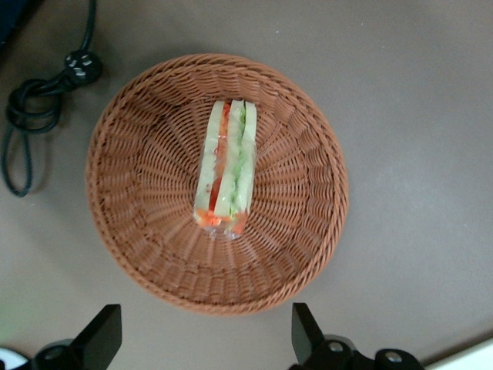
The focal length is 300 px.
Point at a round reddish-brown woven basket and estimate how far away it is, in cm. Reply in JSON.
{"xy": [149, 132], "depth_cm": 36.0}
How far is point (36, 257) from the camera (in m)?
0.437
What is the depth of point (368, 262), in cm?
37.3
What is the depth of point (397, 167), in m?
0.344
